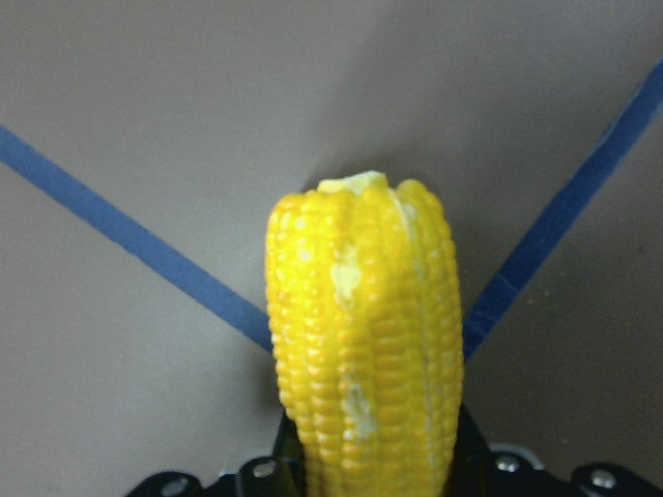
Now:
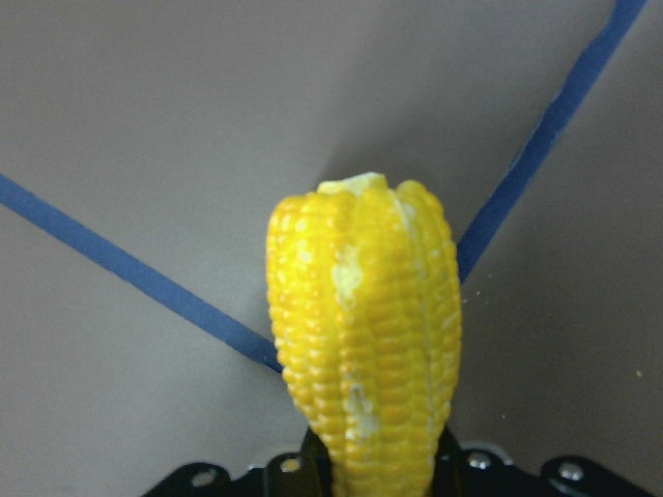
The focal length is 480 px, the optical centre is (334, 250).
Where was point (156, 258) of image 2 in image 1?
[169, 229]
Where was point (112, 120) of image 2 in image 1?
[125, 64]
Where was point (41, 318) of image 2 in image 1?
[34, 291]
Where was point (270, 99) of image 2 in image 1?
[312, 48]
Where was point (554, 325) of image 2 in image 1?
[636, 336]
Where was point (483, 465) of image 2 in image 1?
on the gripper
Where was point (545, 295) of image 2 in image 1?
[627, 300]
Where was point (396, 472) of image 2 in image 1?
moved
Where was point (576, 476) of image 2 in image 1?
on the gripper
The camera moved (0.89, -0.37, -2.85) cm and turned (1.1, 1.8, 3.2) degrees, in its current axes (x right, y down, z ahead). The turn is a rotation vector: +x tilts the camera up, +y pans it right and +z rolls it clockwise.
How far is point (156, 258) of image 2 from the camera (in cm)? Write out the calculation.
Same point in image 1: (169, 229)
Lens distortion: small
Corrected for the turn = (169, 229) rotated by (-1.1, -1.8, -3.2) degrees = (151, 248)
Disparity in y = 248 - 258 = -10 px
Pixels from centre = 248 - 250 = -2 px
Depth = (focal length * move down - pixels from centre * move ahead) / disparity = (480 * (-0.37) - (-2) * (-2.85)) / (-10) = (-177.6 - 5.7) / (-10) = -183.3 / (-10) = 18.3 cm
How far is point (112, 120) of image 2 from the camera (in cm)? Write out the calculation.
Same point in image 1: (125, 64)
Lens distortion: small
Corrected for the turn = (125, 64) rotated by (-1.1, -1.8, -3.2) degrees = (98, 84)
Disparity in y = 84 - 120 = -36 px
Pixels from centre = 84 - 250 = -166 px
Depth = (focal length * move down - pixels from centre * move ahead) / disparity = (480 * (-0.37) - (-166) * (-2.85)) / (-36) = (-177.6 - 473.1) / (-36) = -650.7 / (-36) = 18.1 cm
